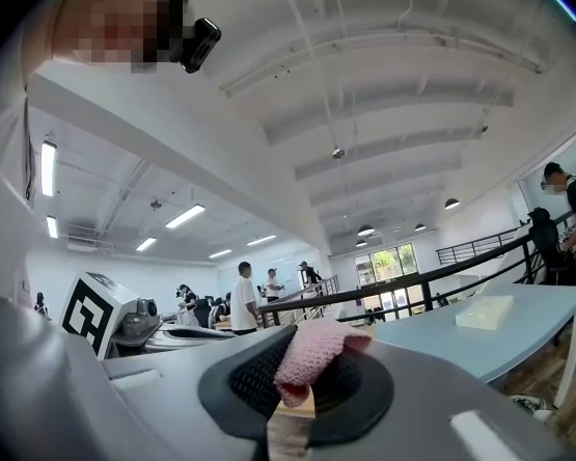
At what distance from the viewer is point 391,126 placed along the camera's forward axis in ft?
9.19

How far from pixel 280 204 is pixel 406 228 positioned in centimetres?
691.7

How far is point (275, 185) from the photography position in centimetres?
278.1

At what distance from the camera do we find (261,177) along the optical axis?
7.556ft

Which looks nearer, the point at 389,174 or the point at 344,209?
the point at 389,174

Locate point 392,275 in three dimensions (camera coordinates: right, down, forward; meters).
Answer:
(4.910, 2.049, 6.236)

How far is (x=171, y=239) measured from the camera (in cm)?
585.7

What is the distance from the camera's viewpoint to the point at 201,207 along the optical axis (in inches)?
117.57

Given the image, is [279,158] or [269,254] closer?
[279,158]

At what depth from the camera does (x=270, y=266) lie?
6.61 m

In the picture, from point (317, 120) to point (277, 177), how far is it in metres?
1.26

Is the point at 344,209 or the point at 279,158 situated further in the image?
the point at 344,209

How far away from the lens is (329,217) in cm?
663.1

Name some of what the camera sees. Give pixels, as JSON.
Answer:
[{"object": "cloth", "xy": [307, 357]}]

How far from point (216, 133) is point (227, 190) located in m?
0.62

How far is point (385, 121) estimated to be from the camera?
271.3 cm

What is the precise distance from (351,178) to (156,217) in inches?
244.99

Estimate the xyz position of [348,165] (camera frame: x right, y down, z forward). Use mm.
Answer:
(1624, -1817, 4023)
